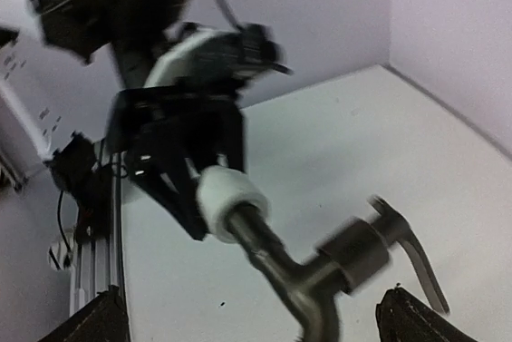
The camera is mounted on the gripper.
The left-right offset of the white fitting with respect to the end effector is 0.017 m left.
Counting only the direction the gripper points, the white fitting is ahead of the jaw tips by 0.092 m.
